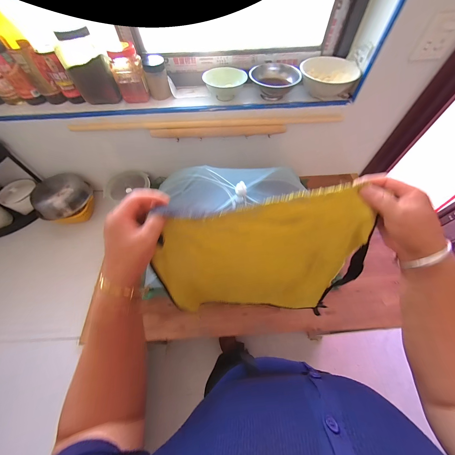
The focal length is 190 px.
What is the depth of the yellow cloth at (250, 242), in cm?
32.8
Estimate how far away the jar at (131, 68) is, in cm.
56.6
